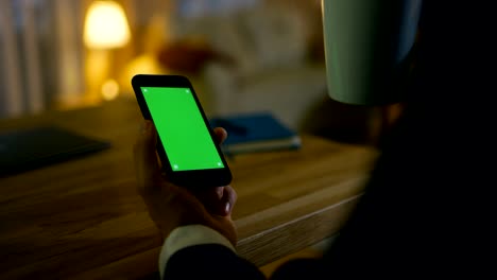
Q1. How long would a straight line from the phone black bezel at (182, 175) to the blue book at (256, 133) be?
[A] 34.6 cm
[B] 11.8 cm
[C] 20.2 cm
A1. [A]

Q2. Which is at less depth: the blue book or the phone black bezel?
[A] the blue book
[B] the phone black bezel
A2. [B]

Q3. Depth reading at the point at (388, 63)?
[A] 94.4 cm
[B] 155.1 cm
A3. [A]

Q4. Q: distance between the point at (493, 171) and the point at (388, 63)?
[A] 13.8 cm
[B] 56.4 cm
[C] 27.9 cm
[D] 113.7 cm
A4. [C]

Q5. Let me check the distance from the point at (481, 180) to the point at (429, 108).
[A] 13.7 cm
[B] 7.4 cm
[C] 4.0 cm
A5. [B]

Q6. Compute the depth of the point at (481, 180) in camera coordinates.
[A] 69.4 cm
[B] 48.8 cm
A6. [A]

